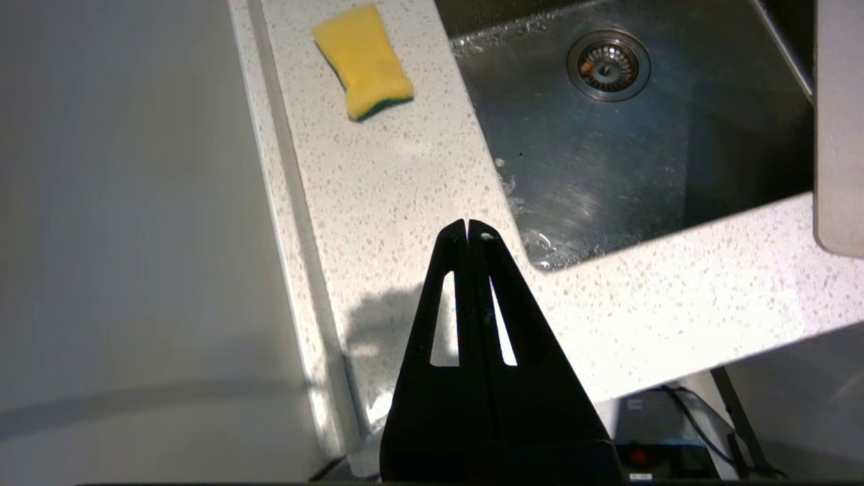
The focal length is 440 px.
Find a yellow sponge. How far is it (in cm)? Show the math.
Pixel: (352, 41)
Opposite edges: (337, 73), (392, 48)
Size in the image = sqrt((392 - 337)^2 + (73 - 48)^2) = 60 px
Physical size ≈ 4.8 cm
Depth = focal length * physical size / size in the image = 440 * 4.8 / 60 = 35.2 cm
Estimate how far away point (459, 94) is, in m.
0.355
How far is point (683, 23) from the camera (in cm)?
62.1
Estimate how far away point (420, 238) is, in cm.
32.5
